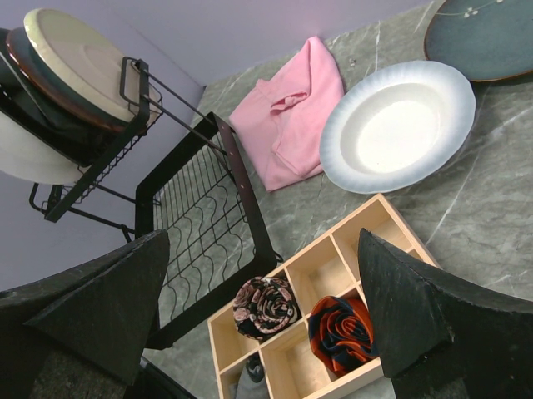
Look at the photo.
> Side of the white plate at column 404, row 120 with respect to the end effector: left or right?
right
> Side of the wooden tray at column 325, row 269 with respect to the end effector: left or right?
right
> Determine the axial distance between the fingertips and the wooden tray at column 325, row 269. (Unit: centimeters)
13.0 cm
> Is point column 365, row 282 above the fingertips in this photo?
no
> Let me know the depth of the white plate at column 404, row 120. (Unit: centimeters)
45.5 cm
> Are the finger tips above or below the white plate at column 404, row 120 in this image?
below
